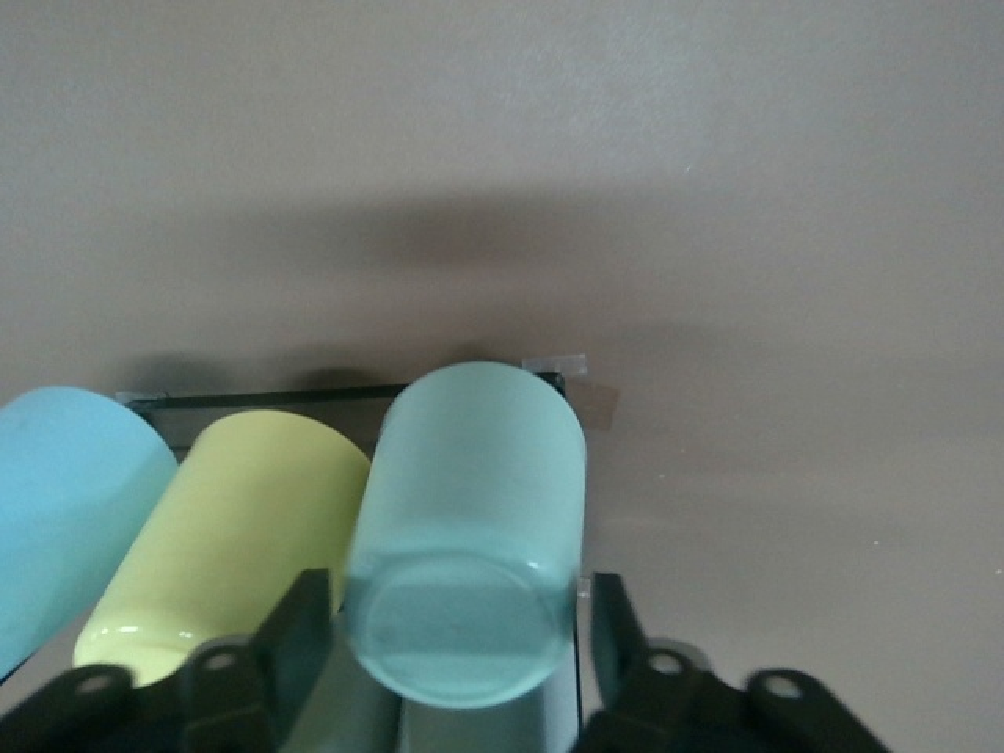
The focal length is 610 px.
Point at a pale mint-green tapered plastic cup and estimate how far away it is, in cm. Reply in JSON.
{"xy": [465, 557], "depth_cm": 13.3}
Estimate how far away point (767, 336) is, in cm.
28.0
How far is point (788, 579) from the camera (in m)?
0.328
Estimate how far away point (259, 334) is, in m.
0.291
